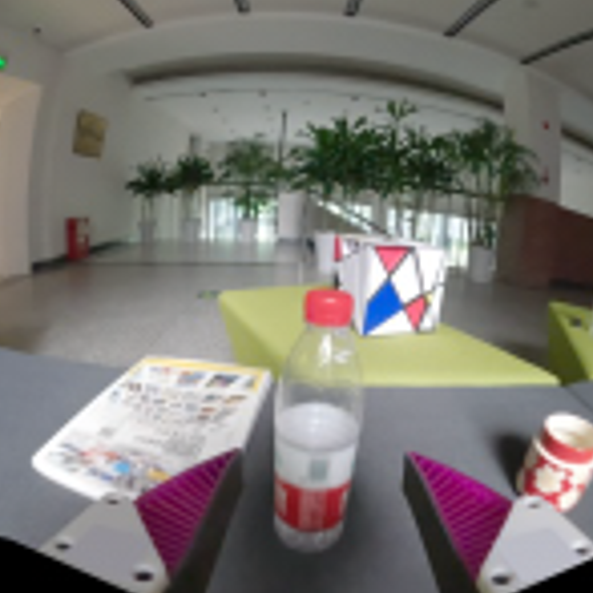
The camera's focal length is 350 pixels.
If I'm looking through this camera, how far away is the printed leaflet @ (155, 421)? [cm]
41.5 centimetres
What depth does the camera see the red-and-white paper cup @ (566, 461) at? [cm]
24.5 centimetres
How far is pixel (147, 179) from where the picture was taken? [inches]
224.1 inches
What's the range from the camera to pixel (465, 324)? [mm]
2306 millimetres
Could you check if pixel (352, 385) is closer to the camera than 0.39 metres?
yes
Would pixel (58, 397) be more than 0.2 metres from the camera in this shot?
yes
